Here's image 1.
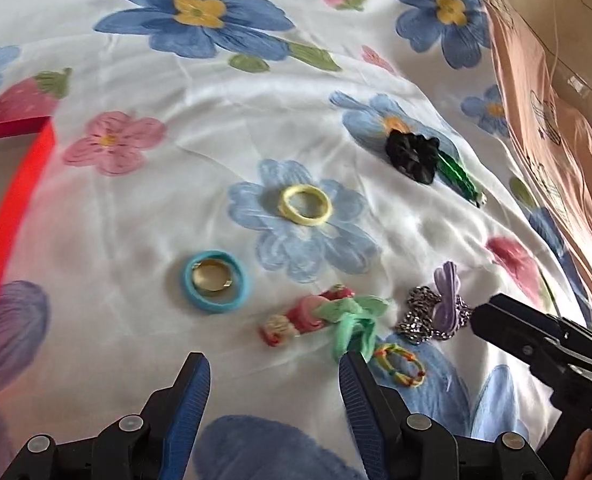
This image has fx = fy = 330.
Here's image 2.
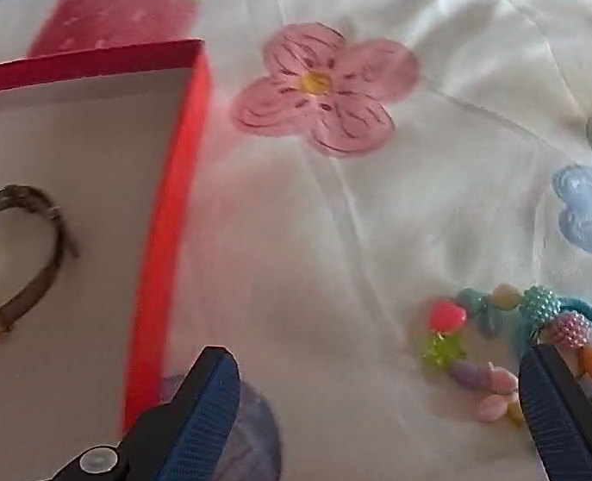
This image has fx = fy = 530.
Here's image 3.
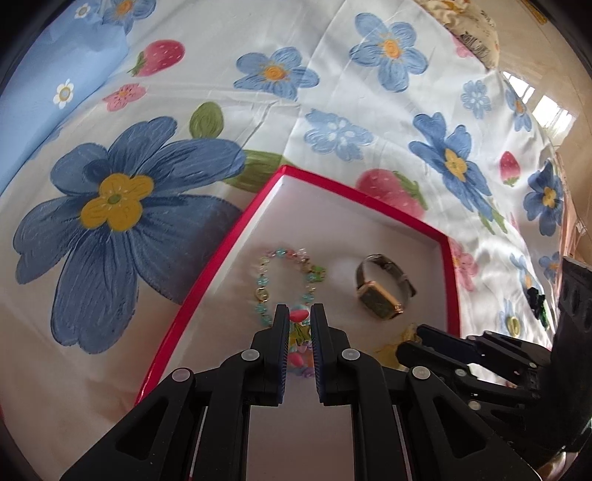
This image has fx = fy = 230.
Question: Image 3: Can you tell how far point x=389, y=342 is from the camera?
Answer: 6.7 inches

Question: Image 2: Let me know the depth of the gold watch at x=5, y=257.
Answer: 7.8 inches

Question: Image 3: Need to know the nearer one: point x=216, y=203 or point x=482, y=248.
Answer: point x=216, y=203

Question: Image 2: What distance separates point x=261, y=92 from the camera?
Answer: 9.0 inches

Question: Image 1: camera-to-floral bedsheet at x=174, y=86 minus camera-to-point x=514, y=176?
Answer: -10.1 inches

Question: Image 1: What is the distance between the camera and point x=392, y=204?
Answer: 11.1 inches

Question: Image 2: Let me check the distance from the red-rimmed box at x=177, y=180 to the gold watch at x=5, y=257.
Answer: 3.3 inches

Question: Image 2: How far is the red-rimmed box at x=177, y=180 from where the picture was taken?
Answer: 7.3 inches

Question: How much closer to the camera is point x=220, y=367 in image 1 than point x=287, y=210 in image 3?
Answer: 3.0 inches

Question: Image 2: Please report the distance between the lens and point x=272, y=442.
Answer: 6.1 inches

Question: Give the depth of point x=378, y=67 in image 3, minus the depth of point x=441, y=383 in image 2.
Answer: 5.5 inches

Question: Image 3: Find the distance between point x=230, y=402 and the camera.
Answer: 2.2 inches

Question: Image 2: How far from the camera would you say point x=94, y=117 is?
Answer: 8.9 inches

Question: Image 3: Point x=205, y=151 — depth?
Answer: 8.9 inches

